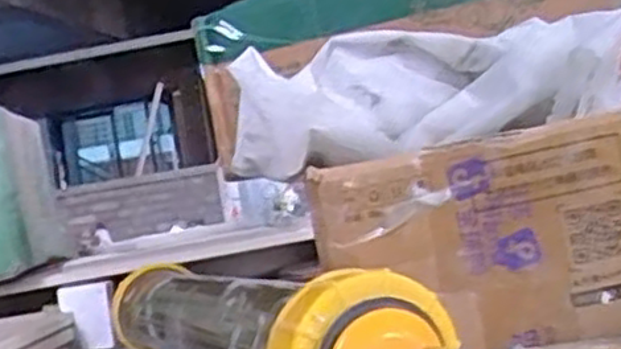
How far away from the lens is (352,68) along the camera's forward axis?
17.92 inches

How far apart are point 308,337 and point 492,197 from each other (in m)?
0.158

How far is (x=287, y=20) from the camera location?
57.1 centimetres

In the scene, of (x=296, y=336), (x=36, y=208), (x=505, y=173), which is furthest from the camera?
(x=36, y=208)

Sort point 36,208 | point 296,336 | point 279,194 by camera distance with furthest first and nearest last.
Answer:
point 36,208
point 279,194
point 296,336

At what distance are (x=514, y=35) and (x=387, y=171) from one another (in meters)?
0.096

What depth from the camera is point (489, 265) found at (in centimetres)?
42.5

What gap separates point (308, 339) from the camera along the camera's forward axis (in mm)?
298

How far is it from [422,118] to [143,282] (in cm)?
27.1

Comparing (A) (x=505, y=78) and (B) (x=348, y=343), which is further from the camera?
(A) (x=505, y=78)

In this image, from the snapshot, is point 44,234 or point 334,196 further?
point 44,234

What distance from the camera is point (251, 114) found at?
0.447m

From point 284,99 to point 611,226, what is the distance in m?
0.166

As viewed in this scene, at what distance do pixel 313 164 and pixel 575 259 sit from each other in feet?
0.438

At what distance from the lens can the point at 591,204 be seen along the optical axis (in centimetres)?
42.1

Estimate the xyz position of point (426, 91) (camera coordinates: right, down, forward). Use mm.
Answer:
(58, -41, 446)

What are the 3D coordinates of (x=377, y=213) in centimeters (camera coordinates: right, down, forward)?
(3.2, 1.9, 42.6)

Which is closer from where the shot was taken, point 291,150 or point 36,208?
point 291,150

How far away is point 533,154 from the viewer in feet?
1.377

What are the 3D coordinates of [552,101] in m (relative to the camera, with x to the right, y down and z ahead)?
(0.116, -0.035, 0.424)

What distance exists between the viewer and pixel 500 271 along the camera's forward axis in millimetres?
424

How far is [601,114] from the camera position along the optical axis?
0.422m
